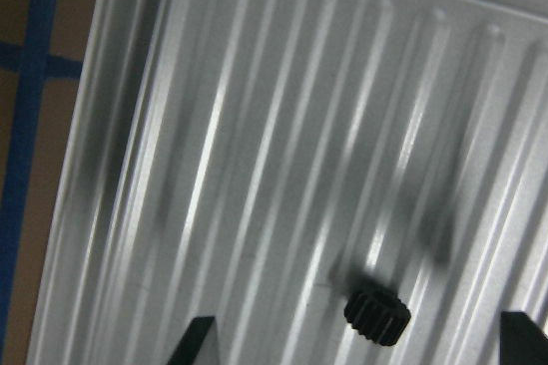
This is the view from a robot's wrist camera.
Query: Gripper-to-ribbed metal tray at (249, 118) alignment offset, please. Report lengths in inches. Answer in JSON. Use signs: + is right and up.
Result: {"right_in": -1.5, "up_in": 2.8}
